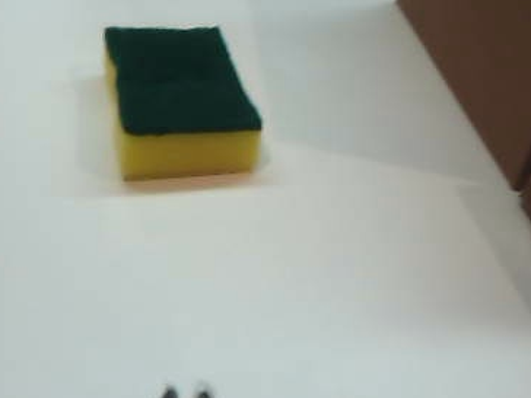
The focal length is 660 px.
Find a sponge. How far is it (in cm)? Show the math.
Location: (187, 117)
Edge pixels: (117, 104), (245, 95)
Apparent size = √((245 − 117)² + (104 − 95)²) = 128 px
Actual size ≈ 6.6 cm
Distance from the camera = focal length × actual size ÷ apparent size = 660 × 6.6 ÷ 128 = 34.0 cm
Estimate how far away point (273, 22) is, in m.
0.482
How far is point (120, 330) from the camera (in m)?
0.255
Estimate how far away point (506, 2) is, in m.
0.363
